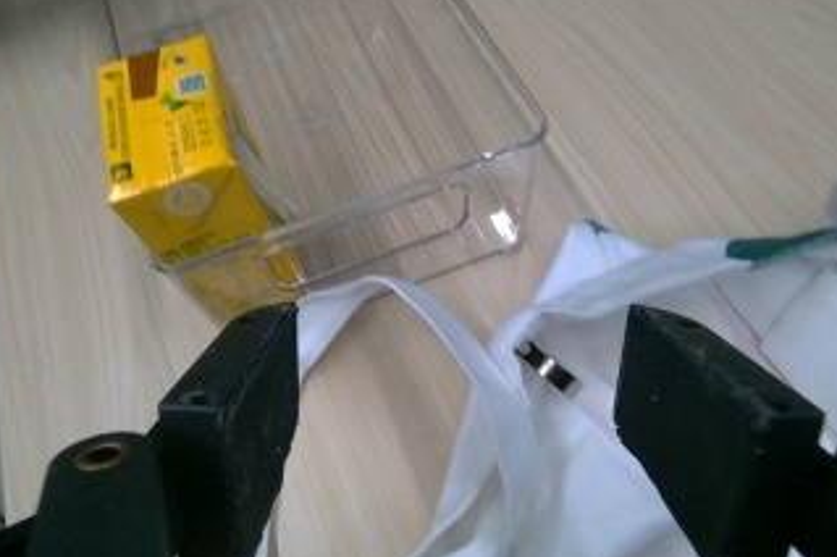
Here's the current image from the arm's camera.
<question>In the real world, how wide is the yellow juice box near (184, 200)?</question>
<answer>about 37 millimeters</answer>
<question>length the yellow juice box near (184, 200) please</question>
<answer>about 72 millimeters</answer>
<question>Find the depth of the bag near (557, 539).</question>
<answer>about 184 millimeters</answer>
<question>Please report the distance between the lens and the yellow juice box near (184, 200).</question>
<answer>about 177 millimeters</answer>
